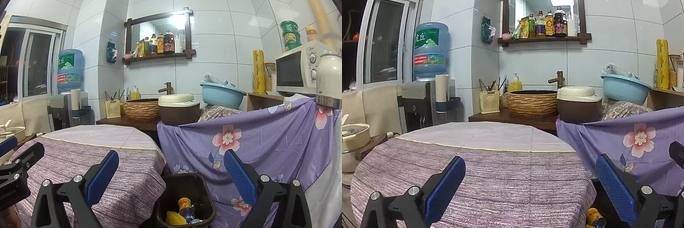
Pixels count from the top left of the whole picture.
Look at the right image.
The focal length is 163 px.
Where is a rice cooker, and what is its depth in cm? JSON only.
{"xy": [579, 103], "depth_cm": 77.5}
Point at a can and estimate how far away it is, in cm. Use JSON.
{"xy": [595, 221], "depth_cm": 49.8}
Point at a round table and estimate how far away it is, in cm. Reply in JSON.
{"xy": [488, 171], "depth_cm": 40.1}
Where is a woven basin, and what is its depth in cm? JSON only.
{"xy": [533, 103], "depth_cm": 90.8}
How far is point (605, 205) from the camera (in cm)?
57.4
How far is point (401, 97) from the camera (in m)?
0.892
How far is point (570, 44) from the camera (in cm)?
117.9
